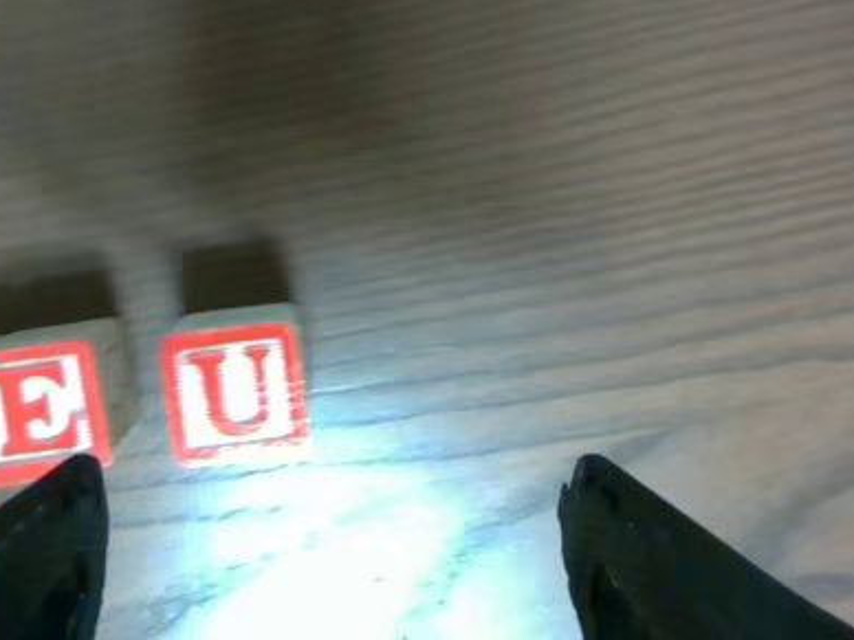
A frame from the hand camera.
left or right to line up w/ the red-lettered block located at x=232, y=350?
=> left
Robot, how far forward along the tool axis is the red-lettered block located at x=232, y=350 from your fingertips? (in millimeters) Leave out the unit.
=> 59
